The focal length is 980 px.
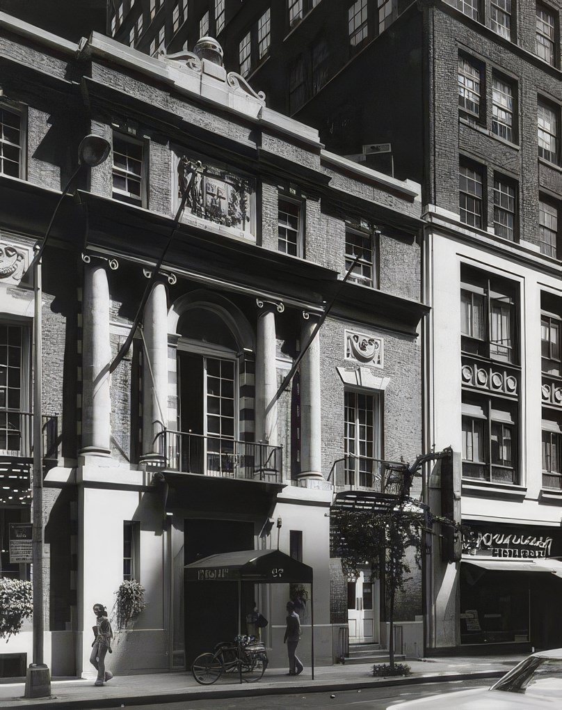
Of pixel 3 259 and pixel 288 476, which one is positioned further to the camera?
pixel 288 476

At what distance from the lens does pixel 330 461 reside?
29.4m

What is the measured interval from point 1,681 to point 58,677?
122cm

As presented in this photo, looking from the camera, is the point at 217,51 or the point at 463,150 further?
the point at 463,150

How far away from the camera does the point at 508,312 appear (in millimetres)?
37500

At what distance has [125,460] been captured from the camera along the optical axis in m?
24.4

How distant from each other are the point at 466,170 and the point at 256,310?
1249cm

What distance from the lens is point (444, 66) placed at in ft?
116

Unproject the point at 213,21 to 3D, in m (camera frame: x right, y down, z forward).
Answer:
(-3.37, -16.75, 49.22)

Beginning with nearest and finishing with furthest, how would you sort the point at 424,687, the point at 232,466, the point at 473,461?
the point at 424,687 < the point at 232,466 < the point at 473,461

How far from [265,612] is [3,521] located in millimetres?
7590

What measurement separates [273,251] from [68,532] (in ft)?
31.2

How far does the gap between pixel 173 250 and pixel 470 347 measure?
13.8 metres

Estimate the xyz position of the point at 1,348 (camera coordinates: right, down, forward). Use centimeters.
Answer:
(-658, -16, 2305)

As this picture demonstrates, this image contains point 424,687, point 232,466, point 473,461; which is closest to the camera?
point 424,687

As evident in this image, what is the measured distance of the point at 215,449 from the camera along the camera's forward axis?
26.7m

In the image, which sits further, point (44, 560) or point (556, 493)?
point (556, 493)

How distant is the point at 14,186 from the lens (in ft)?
74.1

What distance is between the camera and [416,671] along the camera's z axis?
25.5 meters

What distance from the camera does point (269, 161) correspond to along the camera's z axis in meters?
28.4

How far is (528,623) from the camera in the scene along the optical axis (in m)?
35.2

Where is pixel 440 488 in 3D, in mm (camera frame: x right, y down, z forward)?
(5329, 4470, 32719)

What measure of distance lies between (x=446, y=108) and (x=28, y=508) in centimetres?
2109
